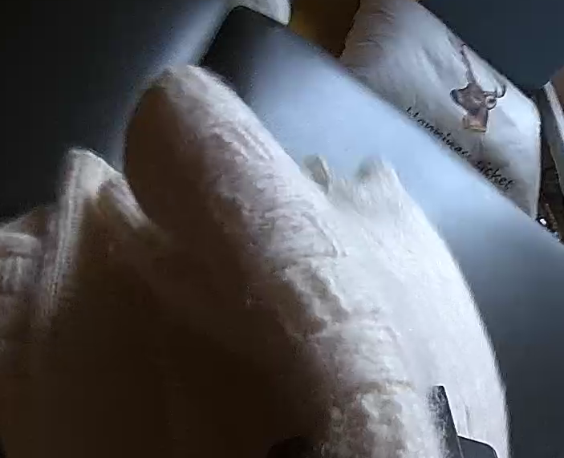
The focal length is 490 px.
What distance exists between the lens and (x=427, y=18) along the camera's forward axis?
804 mm

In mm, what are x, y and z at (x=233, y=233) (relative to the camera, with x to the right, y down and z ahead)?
(-10, 1, 104)

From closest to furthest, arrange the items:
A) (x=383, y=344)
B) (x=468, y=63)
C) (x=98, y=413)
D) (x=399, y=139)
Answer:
(x=383, y=344), (x=98, y=413), (x=399, y=139), (x=468, y=63)

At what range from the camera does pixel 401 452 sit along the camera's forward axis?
75 mm

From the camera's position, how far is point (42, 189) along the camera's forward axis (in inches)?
9.87

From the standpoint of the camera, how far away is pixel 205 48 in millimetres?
373

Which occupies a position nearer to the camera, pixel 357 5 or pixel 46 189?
pixel 46 189

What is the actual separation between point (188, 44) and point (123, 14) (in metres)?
0.058

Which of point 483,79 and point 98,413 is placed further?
point 483,79

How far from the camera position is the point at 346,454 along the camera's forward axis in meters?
0.076

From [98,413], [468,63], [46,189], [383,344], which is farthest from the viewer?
[468,63]

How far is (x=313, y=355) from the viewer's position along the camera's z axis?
0.087 metres

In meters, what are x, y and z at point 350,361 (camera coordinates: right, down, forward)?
(0.012, 0.024, 0.086)

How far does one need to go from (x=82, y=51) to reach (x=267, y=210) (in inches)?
10.51

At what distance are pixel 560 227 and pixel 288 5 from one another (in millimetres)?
638

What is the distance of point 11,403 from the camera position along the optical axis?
159 mm

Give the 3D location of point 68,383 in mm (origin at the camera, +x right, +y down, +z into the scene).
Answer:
(-76, 51, 155)

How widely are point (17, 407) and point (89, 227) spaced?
7.3 cm

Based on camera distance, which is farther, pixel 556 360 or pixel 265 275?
pixel 556 360

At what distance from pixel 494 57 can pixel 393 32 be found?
0.314 m

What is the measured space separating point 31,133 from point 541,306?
0.531 metres

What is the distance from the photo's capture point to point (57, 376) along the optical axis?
15.6 cm

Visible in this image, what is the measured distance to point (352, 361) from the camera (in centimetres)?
8.6
